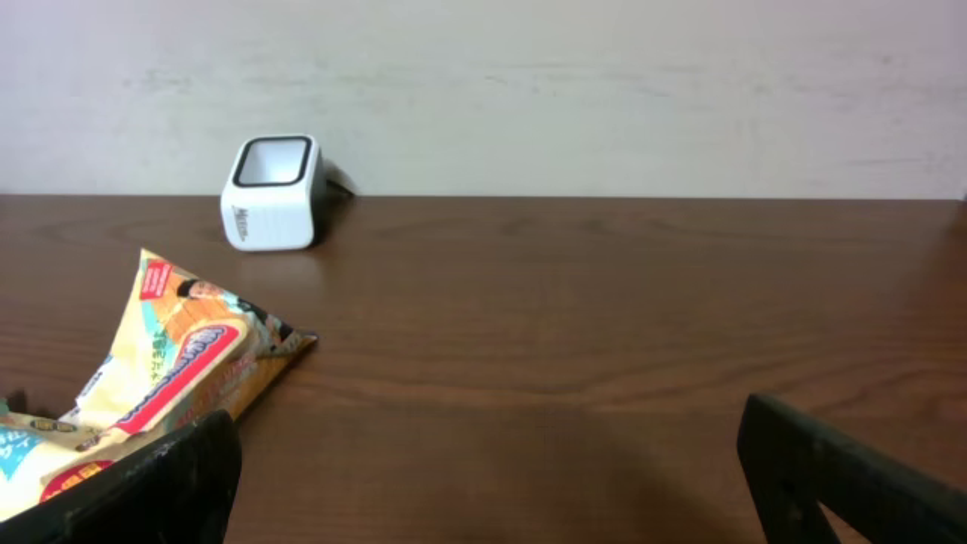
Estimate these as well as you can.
end effector tip to the white barcode scanner distance ... 0.43 meters.
axial distance tip to the snack packet ... 0.17 meters.
fingertip-to-snack packet lateral offset ... 0.16 meters left.
